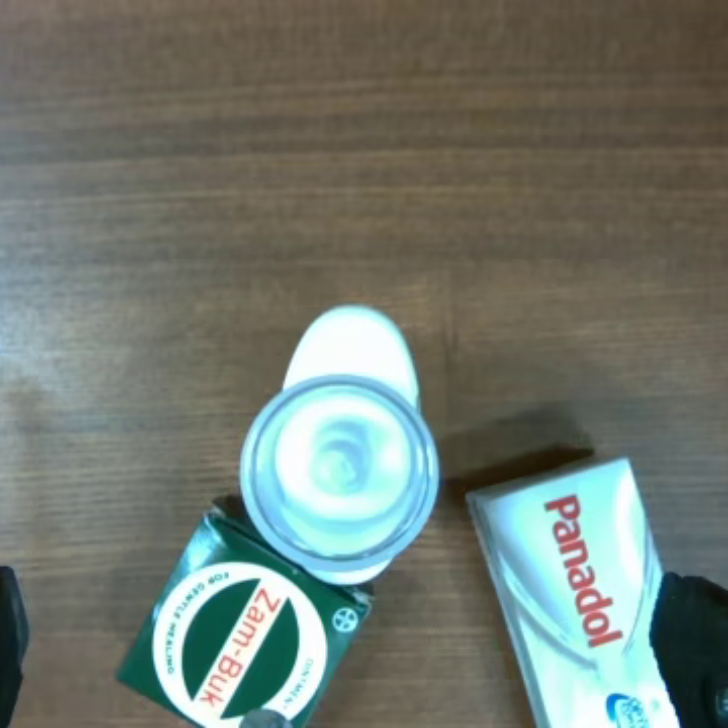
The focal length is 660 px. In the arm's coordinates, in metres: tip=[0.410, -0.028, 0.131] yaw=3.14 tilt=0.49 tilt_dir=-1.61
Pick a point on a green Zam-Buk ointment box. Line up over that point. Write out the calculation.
Green Zam-Buk ointment box: pixel (247, 633)
Spot straight below the gripper: (353, 589)
Error right in the picture ~ -0.032 m
Error up in the picture ~ -0.044 m
Picture right, in the arm's axes = (cos(yaw), sin(yaw)) = (cos(3.14), sin(3.14)) = (-1.000, 0.002)
Picture up, in the arm's axes = (-sin(yaw), cos(yaw)) = (-0.002, -1.000)
Move = error right * picture right + error up * picture up = -0.032 * (-1.000, 0.002) + (-0.044) * (-0.002, -1.000) = (0.032, 0.044) m
Target = tip + move = (0.410, -0.028) + (0.032, 0.044) = (0.442, 0.016) m
Length of the move = sqrt(0.032**2 + 0.044**2) = 0.054 m
Lined up to begin with (within 0.02 m)? 0.054 >= 0.02, so no
